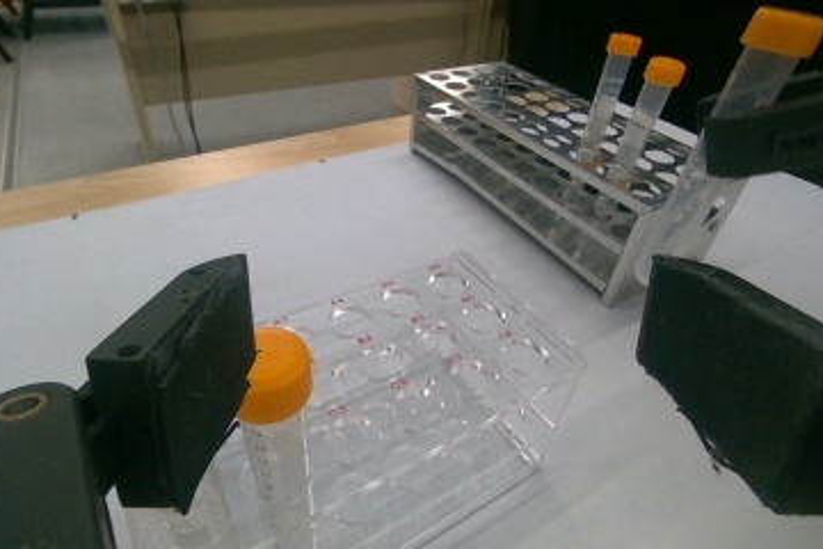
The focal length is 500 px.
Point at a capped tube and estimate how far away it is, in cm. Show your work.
Location: (275, 442)
Edge pixels: (243, 436), (305, 436)
Span in the image = 305 - 243 = 62 px
Actual span ≈ 1.5 cm
Distance from the camera = focal length · actual span / span in the image = 500 · 1.5 / 62 = 12.1 cm
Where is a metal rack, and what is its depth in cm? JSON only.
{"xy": [529, 172], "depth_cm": 35.3}
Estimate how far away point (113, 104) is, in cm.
231.0
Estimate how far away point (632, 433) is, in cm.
24.1
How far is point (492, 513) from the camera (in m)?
0.207
